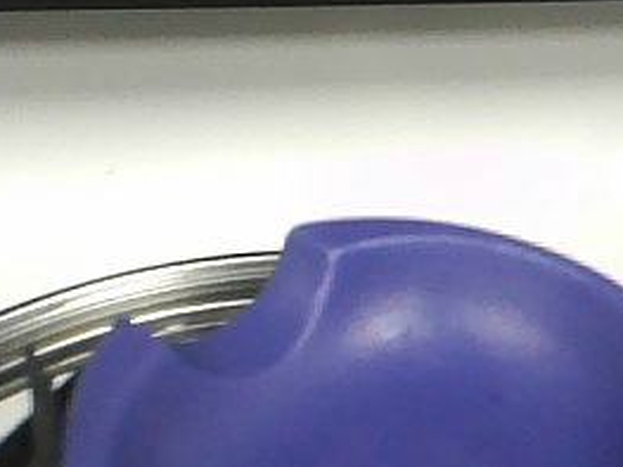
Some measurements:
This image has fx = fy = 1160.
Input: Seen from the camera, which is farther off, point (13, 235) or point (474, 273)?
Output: Measured from the camera, the farther of point (13, 235) and point (474, 273) is point (13, 235).
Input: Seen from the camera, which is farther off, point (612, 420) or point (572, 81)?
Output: Measured from the camera, the farther of point (612, 420) and point (572, 81) is point (572, 81).
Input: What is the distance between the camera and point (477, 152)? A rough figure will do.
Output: Point (477, 152) lies at roughly 46 centimeters from the camera.
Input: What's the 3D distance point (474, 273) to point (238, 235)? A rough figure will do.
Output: Taking depth into account, point (474, 273) and point (238, 235) are 34 centimeters apart.
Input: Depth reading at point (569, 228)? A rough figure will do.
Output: Point (569, 228) sits 48 centimeters from the camera.
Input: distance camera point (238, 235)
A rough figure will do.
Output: From the viewpoint of this photo, point (238, 235) is 46 centimeters away.
